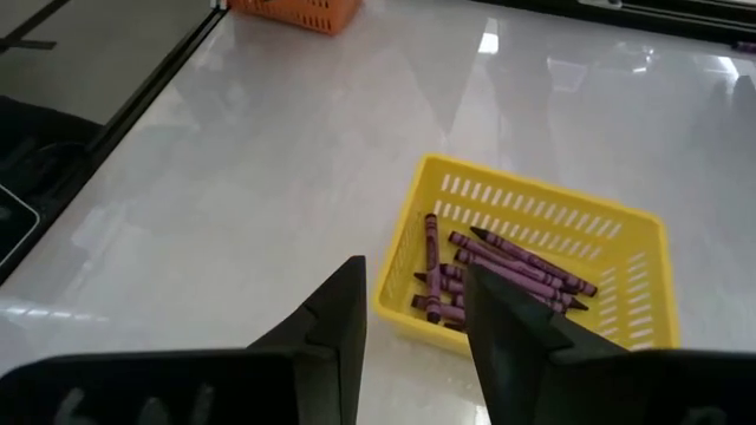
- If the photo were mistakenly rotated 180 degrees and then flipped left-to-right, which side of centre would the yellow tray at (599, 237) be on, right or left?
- right
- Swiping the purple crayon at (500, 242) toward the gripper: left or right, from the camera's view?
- left
